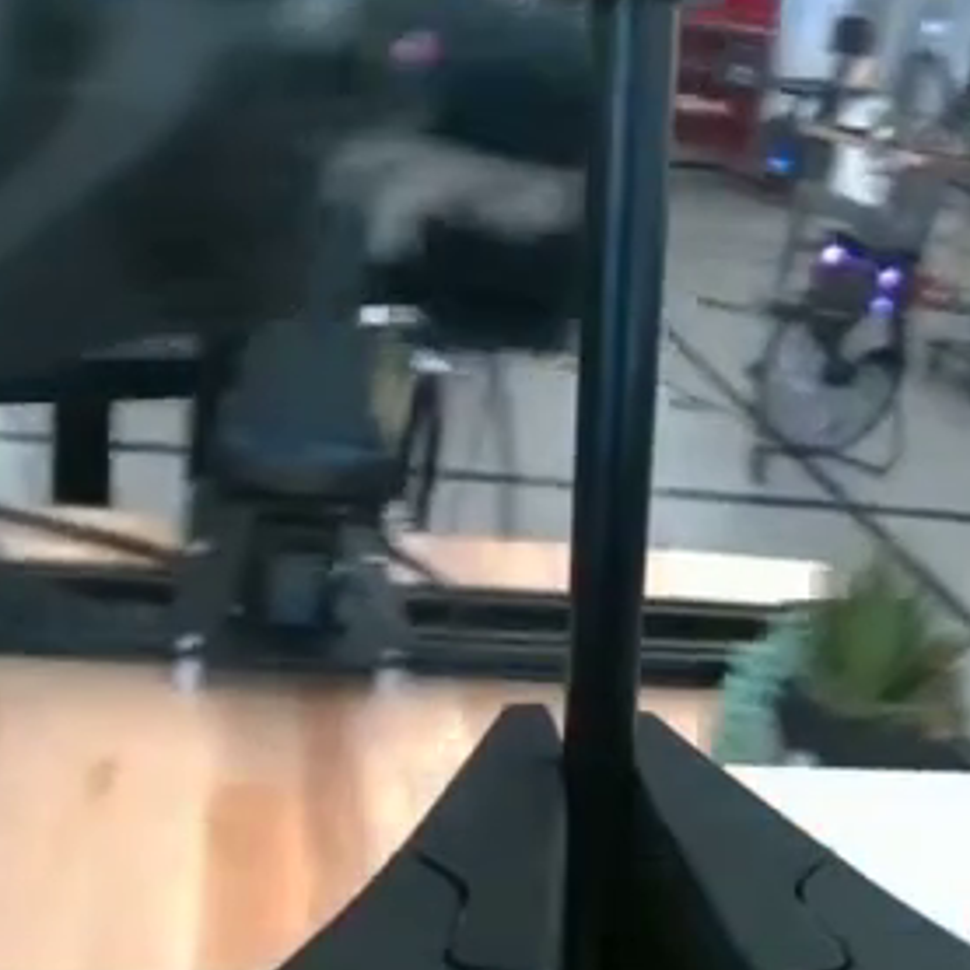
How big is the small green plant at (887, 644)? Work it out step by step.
Real span ≈ 7.4 cm
Edge pixels: (807, 634), (963, 654)
Span in the image = sqrt((963 - 807)^2 + (654 - 634)^2) = 157 px
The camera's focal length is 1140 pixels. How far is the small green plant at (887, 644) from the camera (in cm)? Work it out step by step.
Distance from the camera = focal length * real span / span in the image = 1140 * 7.4 / 157 = 53.7 cm
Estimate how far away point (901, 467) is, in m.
3.64
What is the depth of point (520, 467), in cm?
316.6
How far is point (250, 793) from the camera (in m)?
0.52
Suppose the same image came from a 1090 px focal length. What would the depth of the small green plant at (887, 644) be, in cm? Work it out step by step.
Distance from the camera = focal length * real span / span in the image = 1090 * 7.4 / 157 = 51.4 cm
